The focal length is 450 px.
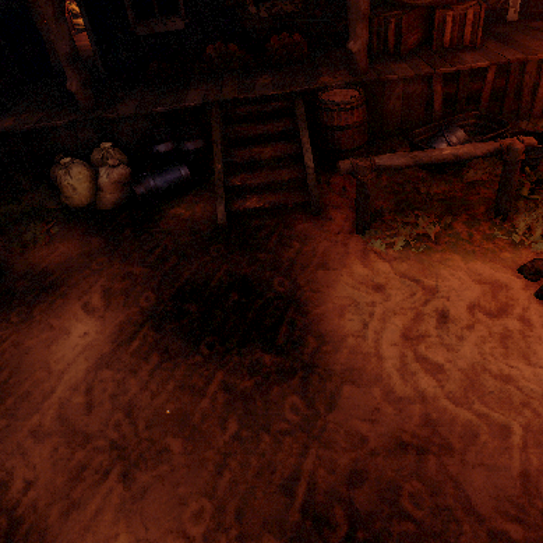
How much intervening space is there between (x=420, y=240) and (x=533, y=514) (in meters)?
2.66

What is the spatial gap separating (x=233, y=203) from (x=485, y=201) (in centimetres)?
298

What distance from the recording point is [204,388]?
12.5 feet

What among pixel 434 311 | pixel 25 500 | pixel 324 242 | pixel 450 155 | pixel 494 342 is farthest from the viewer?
pixel 324 242

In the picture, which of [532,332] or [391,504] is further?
[532,332]

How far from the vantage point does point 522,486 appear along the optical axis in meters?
3.04

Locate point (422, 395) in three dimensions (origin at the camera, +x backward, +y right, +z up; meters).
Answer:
(-3.56, 1.13, -0.91)

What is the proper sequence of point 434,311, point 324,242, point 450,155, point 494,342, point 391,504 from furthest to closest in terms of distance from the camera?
point 324,242 → point 450,155 → point 434,311 → point 494,342 → point 391,504

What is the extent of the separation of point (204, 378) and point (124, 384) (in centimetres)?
70

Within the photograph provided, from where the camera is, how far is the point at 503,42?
21.5ft

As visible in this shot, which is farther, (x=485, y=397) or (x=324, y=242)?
(x=324, y=242)

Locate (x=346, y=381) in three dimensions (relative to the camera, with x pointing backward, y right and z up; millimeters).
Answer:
(-3716, 590, -855)

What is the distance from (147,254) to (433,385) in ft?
11.0

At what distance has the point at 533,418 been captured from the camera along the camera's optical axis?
334 centimetres

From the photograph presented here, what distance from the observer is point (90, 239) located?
5609 mm

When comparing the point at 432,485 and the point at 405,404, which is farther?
the point at 405,404

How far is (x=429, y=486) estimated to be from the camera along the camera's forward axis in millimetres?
3087

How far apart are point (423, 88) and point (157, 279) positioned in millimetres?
4588

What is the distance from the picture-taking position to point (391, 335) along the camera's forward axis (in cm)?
399

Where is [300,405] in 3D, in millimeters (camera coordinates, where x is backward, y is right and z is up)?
(-3587, 215, -1006)

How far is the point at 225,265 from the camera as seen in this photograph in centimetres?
491

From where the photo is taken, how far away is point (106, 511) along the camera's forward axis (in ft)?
10.3

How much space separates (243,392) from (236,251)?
183 cm
